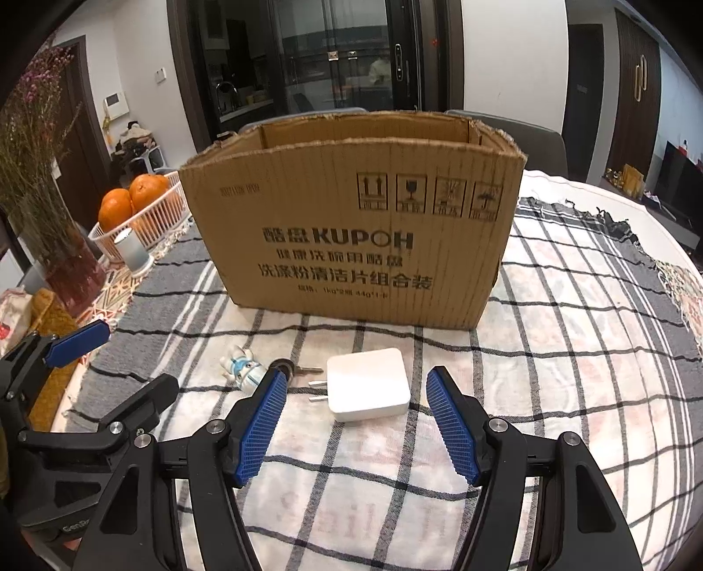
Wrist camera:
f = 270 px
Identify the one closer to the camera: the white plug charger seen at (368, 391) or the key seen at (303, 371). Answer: The white plug charger
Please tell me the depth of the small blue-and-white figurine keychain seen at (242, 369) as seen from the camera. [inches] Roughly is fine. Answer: 7 in
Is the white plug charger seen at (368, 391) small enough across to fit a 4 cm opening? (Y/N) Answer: N
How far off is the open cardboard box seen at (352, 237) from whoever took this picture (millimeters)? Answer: 171 mm
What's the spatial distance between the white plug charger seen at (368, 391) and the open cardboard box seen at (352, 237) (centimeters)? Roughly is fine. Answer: 10 cm
